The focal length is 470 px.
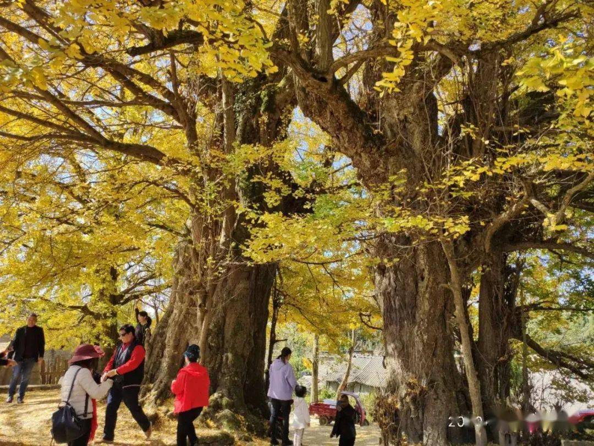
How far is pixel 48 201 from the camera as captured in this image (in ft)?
27.5

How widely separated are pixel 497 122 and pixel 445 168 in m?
1.67

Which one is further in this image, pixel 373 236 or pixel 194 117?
pixel 194 117

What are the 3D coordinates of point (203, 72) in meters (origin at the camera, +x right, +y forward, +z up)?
(-1.75, 8.82, 2.80)

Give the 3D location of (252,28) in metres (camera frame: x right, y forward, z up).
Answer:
(-0.44, 4.66, 1.91)

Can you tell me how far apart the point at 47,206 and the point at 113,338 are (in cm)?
882

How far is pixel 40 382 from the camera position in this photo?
15.5 m

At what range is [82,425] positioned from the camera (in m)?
4.22

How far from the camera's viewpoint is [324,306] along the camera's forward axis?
1363cm

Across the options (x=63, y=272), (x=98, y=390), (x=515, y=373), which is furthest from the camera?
(x=63, y=272)

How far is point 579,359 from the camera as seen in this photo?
996 centimetres

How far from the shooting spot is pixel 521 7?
7.80 m

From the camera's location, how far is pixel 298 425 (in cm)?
694

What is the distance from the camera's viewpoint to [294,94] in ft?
32.7

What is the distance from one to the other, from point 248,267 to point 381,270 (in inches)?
103

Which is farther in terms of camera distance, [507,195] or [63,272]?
[63,272]

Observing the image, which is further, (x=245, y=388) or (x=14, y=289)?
(x=14, y=289)

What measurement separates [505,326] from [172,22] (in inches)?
294

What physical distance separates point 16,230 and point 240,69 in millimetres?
7990

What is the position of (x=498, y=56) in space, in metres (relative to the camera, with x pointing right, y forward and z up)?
(2.99, 7.04, 2.47)

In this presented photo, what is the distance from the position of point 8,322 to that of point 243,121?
11404 millimetres

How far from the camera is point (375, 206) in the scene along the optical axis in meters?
7.56

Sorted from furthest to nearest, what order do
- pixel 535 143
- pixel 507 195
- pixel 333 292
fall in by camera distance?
1. pixel 333 292
2. pixel 507 195
3. pixel 535 143
